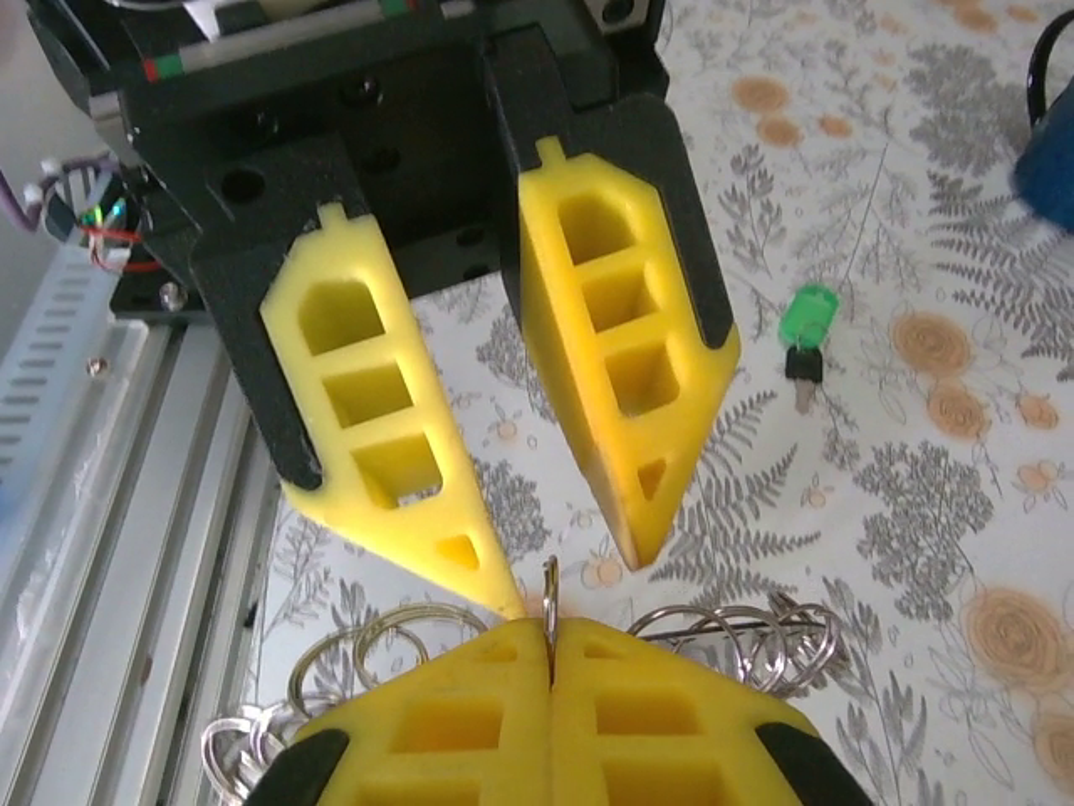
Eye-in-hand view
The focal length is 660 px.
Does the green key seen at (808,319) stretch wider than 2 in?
nope
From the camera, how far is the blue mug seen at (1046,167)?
about 14.5 in
